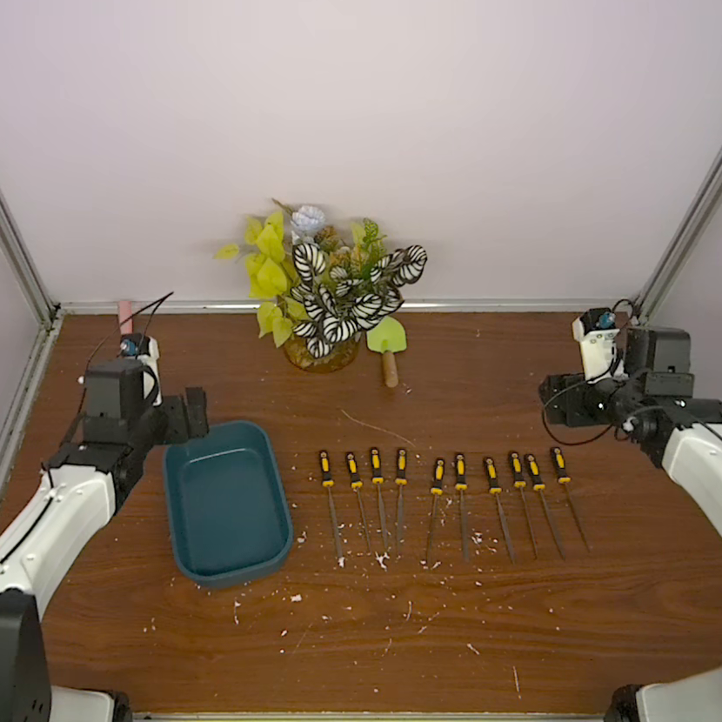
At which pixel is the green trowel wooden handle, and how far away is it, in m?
(390, 339), 1.193 m
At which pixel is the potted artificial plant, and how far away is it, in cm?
(317, 289), 90.1 cm
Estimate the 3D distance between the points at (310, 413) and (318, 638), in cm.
37.0
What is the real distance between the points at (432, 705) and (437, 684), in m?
0.026
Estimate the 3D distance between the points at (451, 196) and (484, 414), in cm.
38.0
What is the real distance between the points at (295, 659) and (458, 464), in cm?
38.3
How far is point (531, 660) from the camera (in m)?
0.827
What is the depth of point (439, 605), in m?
0.873
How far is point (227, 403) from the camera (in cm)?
110.3
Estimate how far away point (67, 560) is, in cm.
54.3
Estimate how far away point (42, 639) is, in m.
0.461
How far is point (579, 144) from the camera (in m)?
0.999
